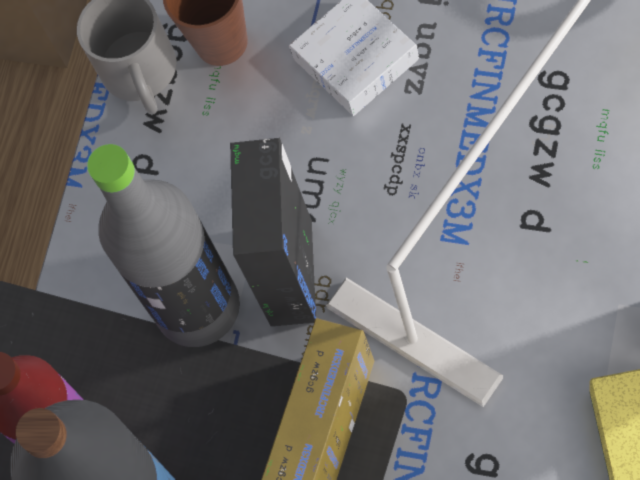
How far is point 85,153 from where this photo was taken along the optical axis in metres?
1.55

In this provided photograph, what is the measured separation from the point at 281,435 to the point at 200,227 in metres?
0.18

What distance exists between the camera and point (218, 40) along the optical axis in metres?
1.51

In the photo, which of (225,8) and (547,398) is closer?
(547,398)

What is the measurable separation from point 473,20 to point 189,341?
391mm

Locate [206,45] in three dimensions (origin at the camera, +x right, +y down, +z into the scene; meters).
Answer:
(-0.101, -0.173, 1.515)

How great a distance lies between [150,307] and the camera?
1383mm

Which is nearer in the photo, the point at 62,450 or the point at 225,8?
the point at 62,450

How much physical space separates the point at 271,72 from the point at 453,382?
13.54 inches

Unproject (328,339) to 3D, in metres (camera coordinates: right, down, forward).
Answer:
(0.007, 0.080, 1.362)

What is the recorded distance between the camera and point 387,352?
1438 mm

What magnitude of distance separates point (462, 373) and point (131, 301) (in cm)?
29.9

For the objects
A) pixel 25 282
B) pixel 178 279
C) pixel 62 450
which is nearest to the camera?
pixel 62 450

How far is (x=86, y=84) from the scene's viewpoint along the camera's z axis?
8.733 feet

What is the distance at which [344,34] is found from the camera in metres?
1.52

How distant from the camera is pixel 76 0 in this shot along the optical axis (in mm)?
2670

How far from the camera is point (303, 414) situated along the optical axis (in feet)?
4.40

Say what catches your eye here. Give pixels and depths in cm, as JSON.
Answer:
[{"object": "bottle", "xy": [163, 252], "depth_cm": 128.4}, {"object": "box", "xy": [272, 232], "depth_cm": 130.5}]
